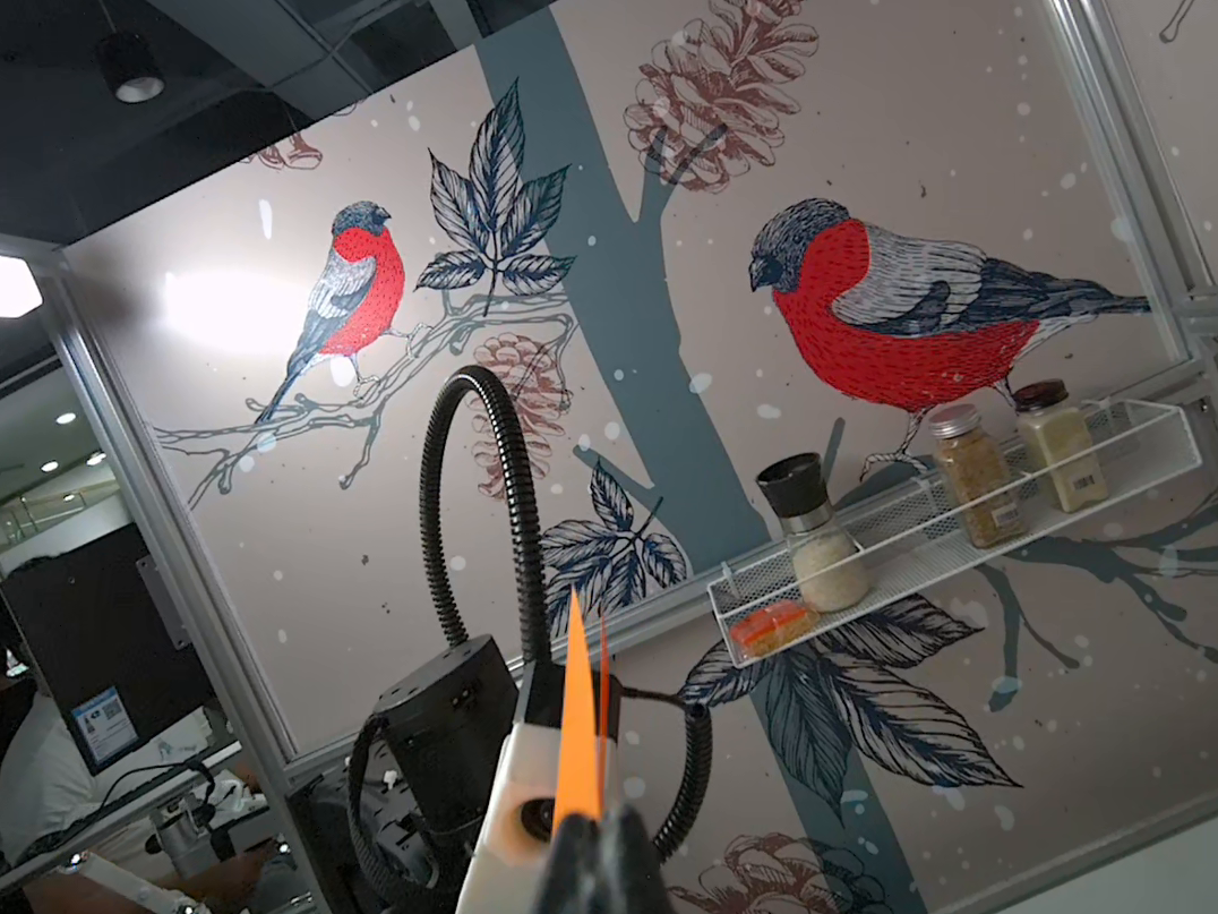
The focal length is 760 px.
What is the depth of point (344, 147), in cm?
78.0
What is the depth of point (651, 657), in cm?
81.8
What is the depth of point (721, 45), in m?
0.770
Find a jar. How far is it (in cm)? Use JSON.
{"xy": [967, 452], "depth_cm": 68.1}
